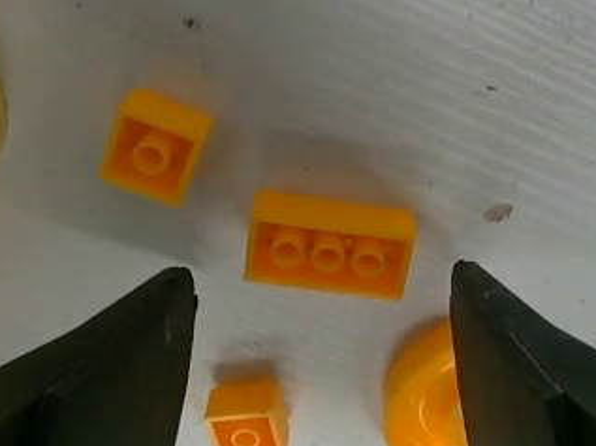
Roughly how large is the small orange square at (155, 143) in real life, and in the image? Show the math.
Real size ≈ 1.8 cm
Endpoints: (137, 193), (171, 100)
Size in the image = sqrt((171 - 137)^2 + (193 - 100)^2) = 99 px
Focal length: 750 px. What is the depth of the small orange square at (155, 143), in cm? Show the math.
Distance from the camera = focal length * real size / size in the image = 750 * 1.8 / 99 = 13.6 cm
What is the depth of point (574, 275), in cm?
15.9
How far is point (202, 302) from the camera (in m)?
0.16
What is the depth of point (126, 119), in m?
0.13
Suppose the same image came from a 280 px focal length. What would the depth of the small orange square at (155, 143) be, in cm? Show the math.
Distance from the camera = focal length * real size / size in the image = 280 * 1.8 / 99 = 5.1 cm
